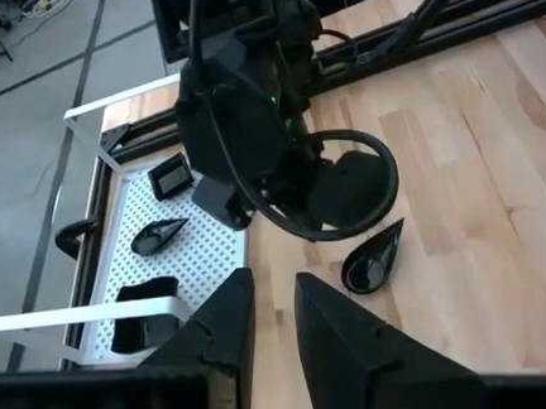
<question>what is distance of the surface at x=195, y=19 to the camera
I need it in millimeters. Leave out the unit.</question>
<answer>244</answer>
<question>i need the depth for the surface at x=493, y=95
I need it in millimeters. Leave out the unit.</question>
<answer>531</answer>
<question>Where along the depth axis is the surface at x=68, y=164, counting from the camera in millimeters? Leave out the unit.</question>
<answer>2275</answer>
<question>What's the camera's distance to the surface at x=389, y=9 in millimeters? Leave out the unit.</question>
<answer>676</answer>
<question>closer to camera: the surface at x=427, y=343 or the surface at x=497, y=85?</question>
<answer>surface at x=427, y=343</answer>
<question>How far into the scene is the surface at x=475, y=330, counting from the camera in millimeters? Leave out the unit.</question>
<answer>397</answer>
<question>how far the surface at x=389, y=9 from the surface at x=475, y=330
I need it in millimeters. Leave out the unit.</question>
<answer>513</answer>
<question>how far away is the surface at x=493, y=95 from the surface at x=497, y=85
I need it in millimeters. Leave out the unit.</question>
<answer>17</answer>
